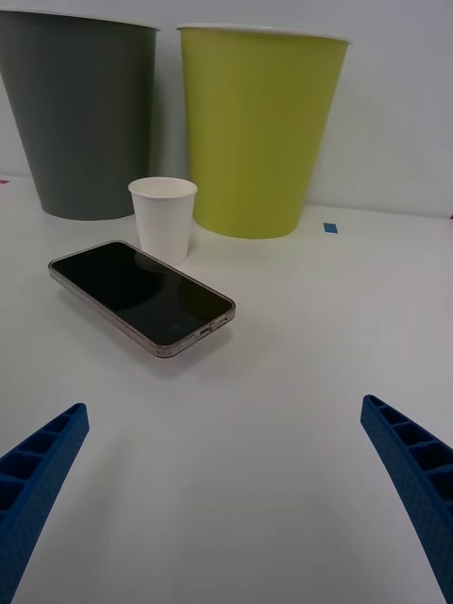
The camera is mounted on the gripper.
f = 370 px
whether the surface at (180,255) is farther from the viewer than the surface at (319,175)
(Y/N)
N.
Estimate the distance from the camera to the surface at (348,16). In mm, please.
490 millimetres.
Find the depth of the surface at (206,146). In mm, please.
446 millimetres.
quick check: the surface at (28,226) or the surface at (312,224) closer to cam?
The surface at (28,226).
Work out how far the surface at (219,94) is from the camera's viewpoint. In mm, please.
401 millimetres.
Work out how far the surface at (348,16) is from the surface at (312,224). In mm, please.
275 millimetres.
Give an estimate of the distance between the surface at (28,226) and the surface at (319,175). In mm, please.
449 millimetres.
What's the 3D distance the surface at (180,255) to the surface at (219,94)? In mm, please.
180 millimetres.
